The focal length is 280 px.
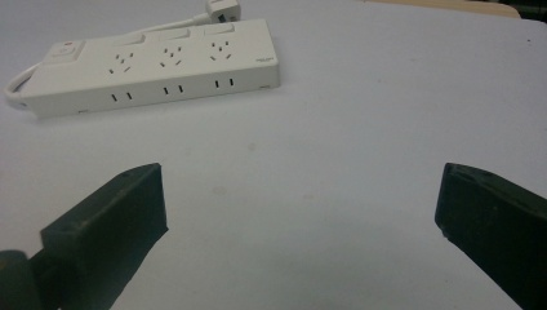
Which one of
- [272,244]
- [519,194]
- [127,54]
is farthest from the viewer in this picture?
[127,54]

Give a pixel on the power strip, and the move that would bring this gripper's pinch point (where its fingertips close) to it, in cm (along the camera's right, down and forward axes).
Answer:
[155, 66], offset (-11.0, -8.2, 12.8)

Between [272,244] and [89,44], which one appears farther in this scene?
[89,44]

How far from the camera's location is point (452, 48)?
0.283 metres

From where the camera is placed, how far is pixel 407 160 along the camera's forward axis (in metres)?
0.195

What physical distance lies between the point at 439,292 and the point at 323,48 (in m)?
0.239

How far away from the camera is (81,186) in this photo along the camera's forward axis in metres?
0.193

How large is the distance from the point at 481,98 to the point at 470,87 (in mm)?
16

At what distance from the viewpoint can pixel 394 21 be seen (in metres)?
0.325

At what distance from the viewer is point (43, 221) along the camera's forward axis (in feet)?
0.579

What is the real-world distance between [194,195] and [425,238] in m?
0.142

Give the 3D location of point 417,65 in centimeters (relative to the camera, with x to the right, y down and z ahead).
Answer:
(13.8, -8.6, 26.8)

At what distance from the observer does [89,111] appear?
9.53 inches

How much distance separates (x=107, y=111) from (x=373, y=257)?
238 millimetres

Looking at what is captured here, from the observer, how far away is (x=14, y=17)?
37.9 centimetres

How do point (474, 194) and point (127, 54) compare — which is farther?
point (127, 54)

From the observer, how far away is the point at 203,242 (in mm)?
163

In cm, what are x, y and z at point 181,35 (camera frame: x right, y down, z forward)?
(-8.9, -11.5, 27.0)
